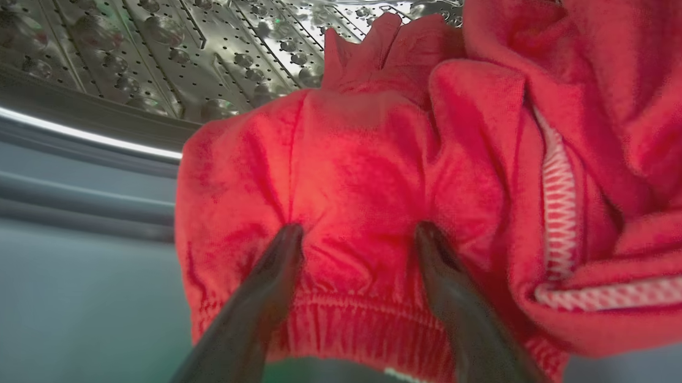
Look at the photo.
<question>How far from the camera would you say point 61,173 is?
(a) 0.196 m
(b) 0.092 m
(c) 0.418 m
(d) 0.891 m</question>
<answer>(b)</answer>
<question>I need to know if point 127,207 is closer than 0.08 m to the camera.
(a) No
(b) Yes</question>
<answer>(a)</answer>
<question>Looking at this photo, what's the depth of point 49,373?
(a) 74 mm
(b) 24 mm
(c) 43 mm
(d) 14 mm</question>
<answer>(a)</answer>
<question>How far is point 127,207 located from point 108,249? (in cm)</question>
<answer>1.4 cm</answer>
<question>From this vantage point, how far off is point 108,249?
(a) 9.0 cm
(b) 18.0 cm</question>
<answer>(a)</answer>
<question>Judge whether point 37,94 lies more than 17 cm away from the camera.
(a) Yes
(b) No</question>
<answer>(b)</answer>
